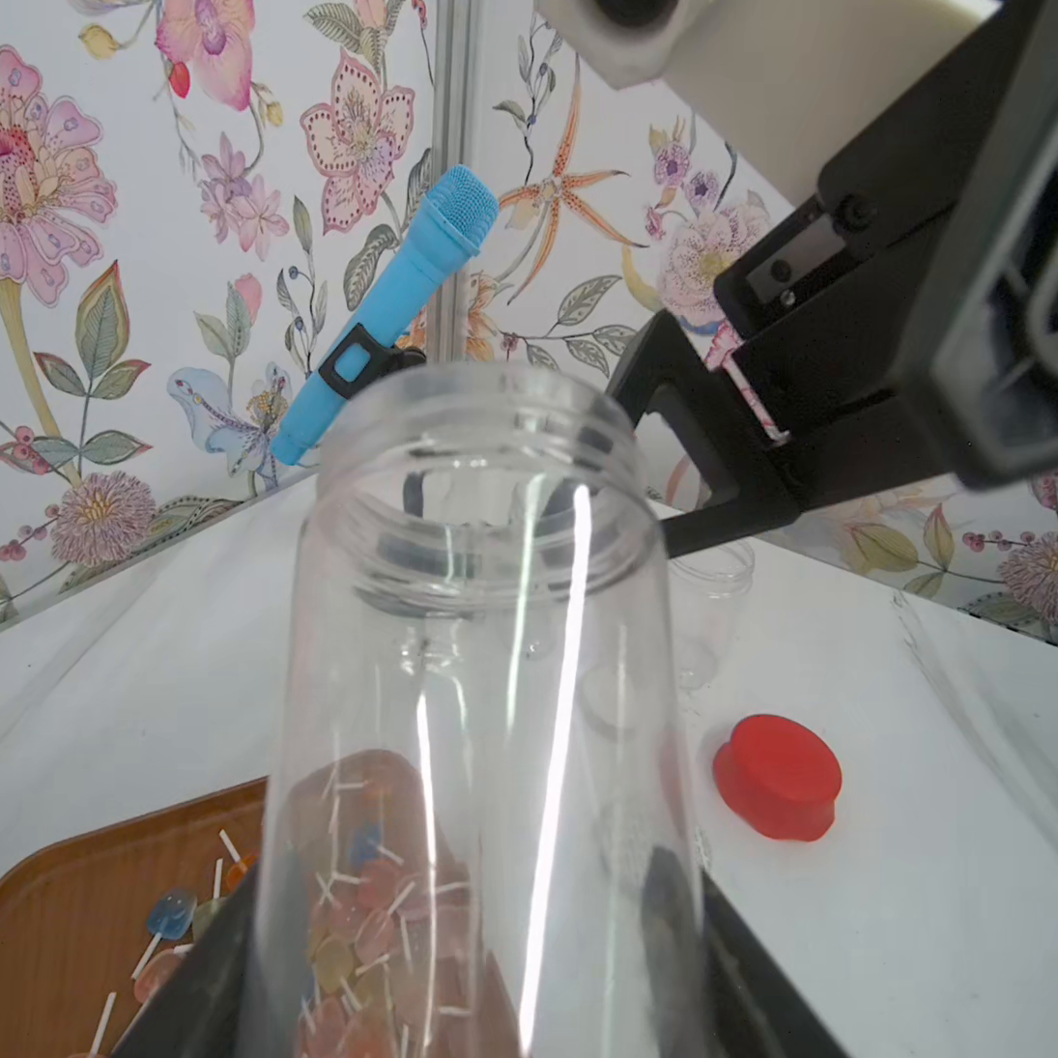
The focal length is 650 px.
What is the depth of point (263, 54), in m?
0.56
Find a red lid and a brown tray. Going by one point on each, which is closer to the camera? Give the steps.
Red lid: pixel (772, 770), depth ≈ 39.7 cm
Brown tray: pixel (57, 935), depth ≈ 31.2 cm
Comparison: 31.2 < 39.7
Closer to the camera: brown tray
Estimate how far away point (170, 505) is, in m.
0.62
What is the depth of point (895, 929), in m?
0.35
